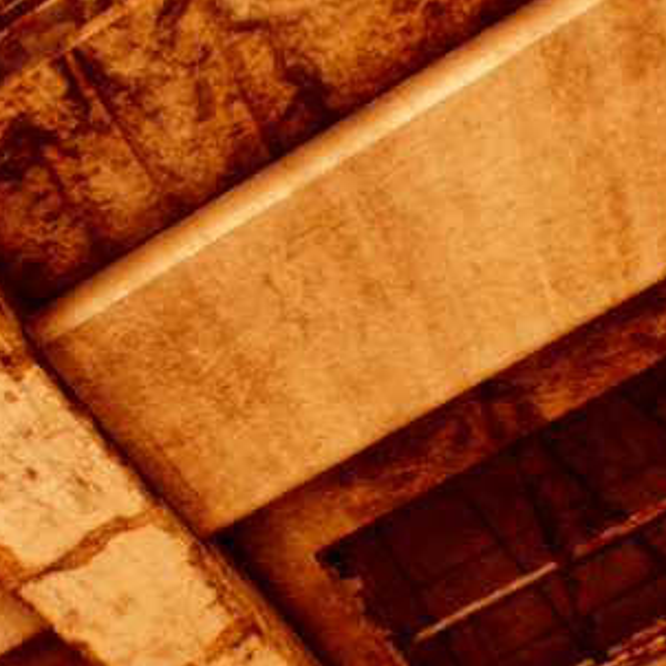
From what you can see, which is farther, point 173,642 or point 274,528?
point 274,528

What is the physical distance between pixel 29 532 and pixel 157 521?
27 cm

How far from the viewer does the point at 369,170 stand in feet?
4.47

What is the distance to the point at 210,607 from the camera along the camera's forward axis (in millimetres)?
1676

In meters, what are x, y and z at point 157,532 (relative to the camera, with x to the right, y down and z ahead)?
(-0.39, 0.45, 1.50)

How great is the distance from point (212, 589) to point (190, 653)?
0.23 meters

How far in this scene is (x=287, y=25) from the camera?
1307mm

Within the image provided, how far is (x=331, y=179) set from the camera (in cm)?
134

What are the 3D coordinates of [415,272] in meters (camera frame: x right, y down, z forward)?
(0.15, -0.12, 1.51)

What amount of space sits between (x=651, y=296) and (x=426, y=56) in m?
0.92

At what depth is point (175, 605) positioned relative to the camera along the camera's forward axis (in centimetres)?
163

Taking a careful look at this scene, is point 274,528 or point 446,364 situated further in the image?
point 274,528

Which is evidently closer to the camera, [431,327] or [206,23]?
[206,23]

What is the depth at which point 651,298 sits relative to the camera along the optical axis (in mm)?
1975

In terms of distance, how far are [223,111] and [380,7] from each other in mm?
336

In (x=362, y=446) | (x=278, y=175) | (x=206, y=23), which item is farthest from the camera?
(x=362, y=446)

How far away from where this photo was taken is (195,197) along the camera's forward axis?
139 cm

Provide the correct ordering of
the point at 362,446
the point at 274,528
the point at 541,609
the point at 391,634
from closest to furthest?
1. the point at 362,446
2. the point at 274,528
3. the point at 391,634
4. the point at 541,609

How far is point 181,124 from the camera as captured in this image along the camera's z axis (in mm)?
1312

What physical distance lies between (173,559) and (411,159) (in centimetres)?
99

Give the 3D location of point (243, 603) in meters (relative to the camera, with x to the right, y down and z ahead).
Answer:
(-0.23, 0.68, 1.72)

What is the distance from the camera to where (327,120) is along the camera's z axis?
4.66 ft

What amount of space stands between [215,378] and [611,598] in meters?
3.01
